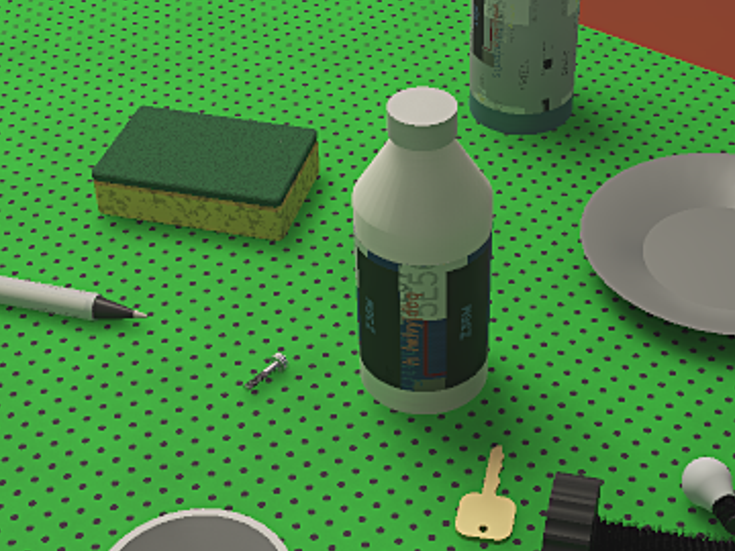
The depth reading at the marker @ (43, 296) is 74 cm.
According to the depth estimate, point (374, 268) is 64 cm from the camera.
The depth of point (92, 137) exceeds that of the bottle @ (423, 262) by 25 cm.
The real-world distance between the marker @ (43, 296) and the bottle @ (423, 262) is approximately 22 cm.
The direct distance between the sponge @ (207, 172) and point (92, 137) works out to 12 cm.
